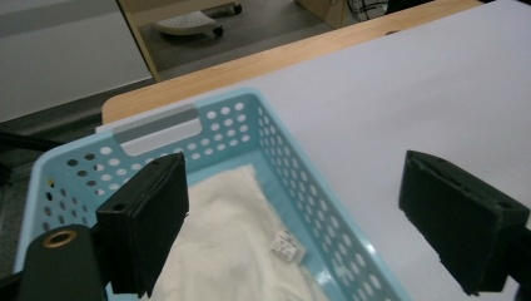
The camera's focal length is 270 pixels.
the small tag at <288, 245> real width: 1.9 cm
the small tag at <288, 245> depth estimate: 22.3 cm
